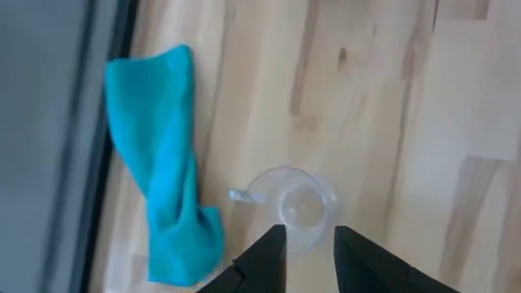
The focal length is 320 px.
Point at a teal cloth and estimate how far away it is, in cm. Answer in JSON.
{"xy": [149, 85], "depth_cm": 39.2}
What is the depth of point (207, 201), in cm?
37.6
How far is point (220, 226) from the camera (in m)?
0.362
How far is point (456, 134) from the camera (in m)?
0.304
